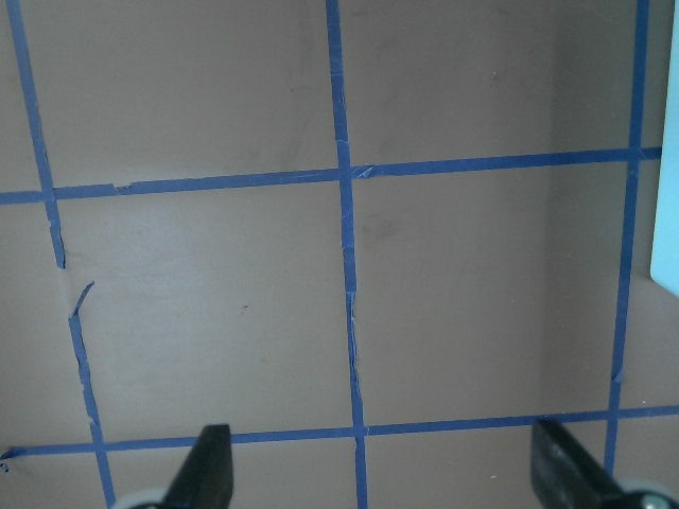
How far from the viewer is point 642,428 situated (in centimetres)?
46.6

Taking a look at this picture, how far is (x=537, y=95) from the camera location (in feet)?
1.28

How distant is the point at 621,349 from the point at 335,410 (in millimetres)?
265

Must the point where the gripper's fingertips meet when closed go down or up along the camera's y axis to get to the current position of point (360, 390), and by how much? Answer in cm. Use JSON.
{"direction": "down", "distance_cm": 6.8}

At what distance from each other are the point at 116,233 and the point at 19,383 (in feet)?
0.58

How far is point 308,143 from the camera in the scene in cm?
39.9

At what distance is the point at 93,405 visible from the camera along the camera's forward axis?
0.46 m

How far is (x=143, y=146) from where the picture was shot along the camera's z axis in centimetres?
39.9

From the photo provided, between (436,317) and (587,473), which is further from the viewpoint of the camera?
(436,317)

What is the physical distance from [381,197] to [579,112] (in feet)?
0.56

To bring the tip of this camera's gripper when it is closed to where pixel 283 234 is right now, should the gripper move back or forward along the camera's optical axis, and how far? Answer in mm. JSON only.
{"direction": "forward", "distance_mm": 257}

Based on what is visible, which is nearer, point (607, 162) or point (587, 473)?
point (587, 473)

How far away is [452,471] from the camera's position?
477mm

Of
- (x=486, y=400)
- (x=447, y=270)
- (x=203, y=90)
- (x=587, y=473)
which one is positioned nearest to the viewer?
(x=587, y=473)

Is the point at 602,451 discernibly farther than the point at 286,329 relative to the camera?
Yes

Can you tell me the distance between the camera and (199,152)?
400 mm

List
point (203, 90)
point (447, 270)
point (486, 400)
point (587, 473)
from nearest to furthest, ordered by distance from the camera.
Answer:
point (587, 473) < point (203, 90) < point (447, 270) < point (486, 400)

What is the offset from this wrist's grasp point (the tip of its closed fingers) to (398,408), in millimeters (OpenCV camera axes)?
(41, 86, 299)

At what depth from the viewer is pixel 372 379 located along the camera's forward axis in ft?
1.48

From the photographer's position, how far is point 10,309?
17.07 inches

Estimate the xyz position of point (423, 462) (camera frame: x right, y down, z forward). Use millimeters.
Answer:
(79, 201, 475)

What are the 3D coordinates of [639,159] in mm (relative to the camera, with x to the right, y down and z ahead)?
(244, -78, 403)

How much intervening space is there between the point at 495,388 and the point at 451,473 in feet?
0.32

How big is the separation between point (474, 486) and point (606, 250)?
0.841ft

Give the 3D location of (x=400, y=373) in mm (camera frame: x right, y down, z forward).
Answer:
(54, 109, 451)

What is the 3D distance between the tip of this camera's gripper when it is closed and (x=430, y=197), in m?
0.28

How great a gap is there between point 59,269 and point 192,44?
222mm
